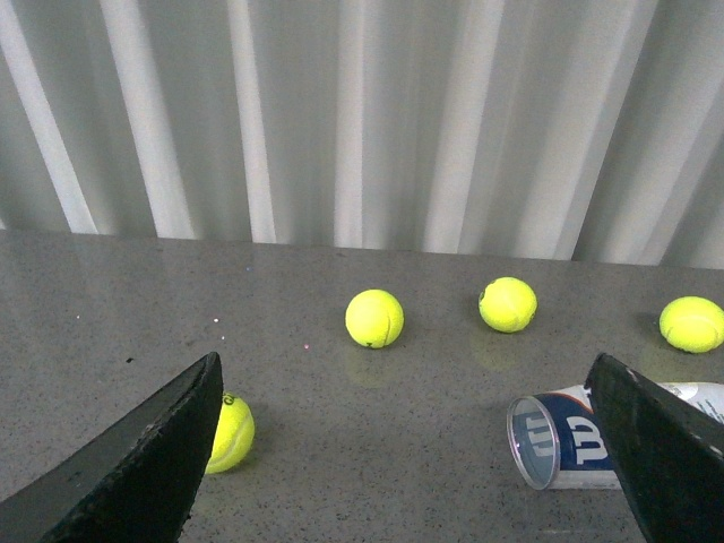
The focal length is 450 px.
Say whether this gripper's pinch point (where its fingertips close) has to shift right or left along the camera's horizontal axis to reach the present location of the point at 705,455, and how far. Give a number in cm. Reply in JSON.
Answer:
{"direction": "right", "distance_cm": 4.5}

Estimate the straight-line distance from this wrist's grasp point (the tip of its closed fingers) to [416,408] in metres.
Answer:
0.376

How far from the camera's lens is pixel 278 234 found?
733 mm

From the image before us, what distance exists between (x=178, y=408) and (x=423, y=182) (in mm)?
652

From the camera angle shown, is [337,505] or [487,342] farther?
[487,342]

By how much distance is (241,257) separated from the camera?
0.699m

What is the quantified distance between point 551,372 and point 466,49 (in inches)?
16.50

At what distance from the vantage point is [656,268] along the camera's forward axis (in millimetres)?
750

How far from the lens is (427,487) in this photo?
1.258 ft

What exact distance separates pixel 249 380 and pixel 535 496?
0.294m

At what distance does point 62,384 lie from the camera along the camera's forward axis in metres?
0.459

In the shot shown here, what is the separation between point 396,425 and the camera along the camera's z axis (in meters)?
0.437

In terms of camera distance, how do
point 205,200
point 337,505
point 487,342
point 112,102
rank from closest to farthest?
1. point 337,505
2. point 487,342
3. point 112,102
4. point 205,200

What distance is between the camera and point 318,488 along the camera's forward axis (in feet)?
1.235

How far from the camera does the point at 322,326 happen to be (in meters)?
0.564

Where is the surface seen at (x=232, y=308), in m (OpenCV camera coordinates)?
(-0.167, 0.039, 0.584)

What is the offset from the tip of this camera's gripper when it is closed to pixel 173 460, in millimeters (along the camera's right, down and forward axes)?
(-42, 11, -23)

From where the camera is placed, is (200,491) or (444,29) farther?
(444,29)

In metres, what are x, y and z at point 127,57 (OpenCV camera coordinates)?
(-0.306, -0.289, 0.585)

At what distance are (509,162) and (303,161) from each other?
30.9 cm

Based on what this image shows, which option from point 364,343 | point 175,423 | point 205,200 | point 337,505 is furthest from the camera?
point 205,200

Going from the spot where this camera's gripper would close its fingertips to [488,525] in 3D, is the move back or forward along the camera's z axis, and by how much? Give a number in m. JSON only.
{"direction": "forward", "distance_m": 0.256}

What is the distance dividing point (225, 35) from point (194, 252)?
0.313 m

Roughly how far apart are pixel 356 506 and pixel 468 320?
29.8cm

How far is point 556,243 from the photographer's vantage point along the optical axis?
72.2 centimetres

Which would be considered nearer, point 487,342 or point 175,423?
point 175,423

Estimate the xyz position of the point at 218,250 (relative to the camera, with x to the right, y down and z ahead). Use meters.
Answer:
(-0.226, -0.044, 0.716)
